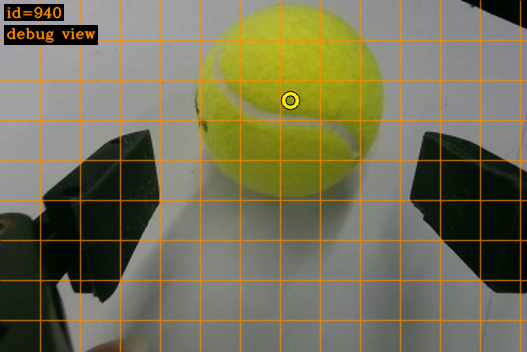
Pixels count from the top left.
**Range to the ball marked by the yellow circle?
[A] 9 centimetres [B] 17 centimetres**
A

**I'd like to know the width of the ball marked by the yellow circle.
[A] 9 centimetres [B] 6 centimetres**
B

